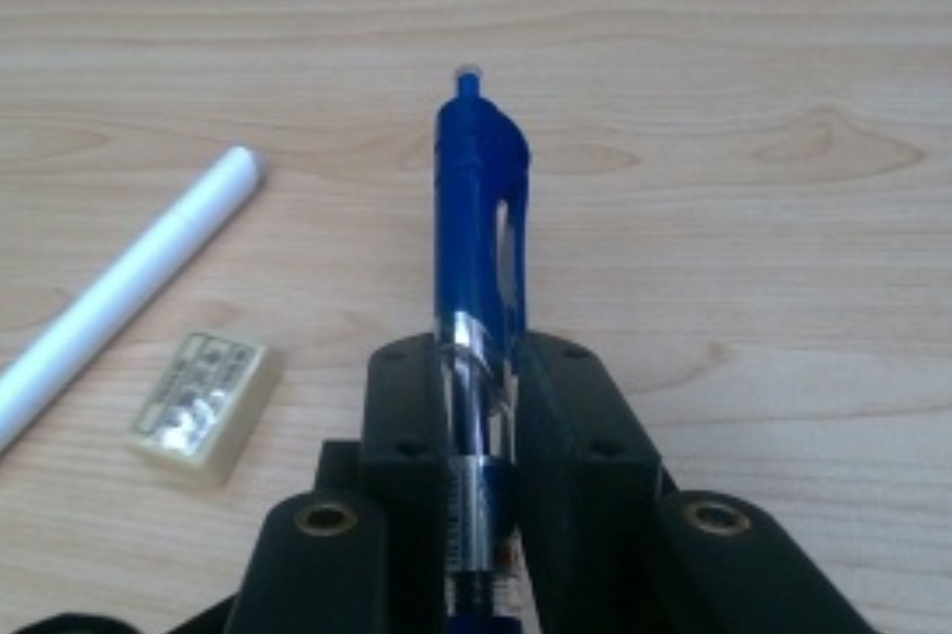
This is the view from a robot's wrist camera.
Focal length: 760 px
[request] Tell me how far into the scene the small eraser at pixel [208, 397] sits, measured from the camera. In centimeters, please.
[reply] Somewhere near 16.8 centimeters.
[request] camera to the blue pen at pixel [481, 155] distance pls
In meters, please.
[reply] I'd estimate 0.128 meters.
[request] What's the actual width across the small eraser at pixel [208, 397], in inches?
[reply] It measures about 0.9 inches.
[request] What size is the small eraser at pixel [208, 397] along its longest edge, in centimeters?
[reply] I'd guess 3.3 centimeters.
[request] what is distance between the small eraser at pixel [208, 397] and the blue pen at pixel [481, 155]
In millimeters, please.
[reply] Just about 81 millimeters.
